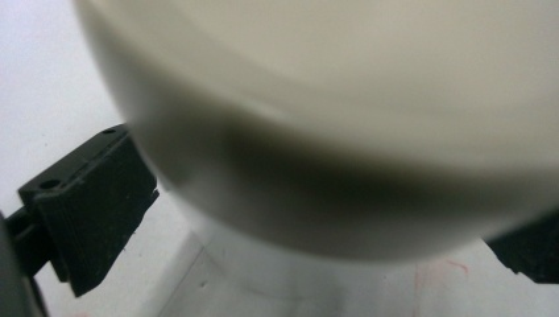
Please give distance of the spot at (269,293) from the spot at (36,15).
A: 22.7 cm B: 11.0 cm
A: 22.7 cm
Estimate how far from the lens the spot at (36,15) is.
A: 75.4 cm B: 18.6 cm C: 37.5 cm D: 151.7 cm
B: 18.6 cm
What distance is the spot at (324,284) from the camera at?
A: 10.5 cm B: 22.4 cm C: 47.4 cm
A: 10.5 cm
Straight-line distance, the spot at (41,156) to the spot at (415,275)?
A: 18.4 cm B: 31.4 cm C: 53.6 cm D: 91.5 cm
A: 18.4 cm
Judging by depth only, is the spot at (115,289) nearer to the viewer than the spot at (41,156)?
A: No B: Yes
B: Yes
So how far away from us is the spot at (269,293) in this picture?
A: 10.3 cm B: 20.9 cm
A: 10.3 cm
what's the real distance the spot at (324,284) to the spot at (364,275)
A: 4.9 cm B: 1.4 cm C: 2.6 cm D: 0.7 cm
C: 2.6 cm
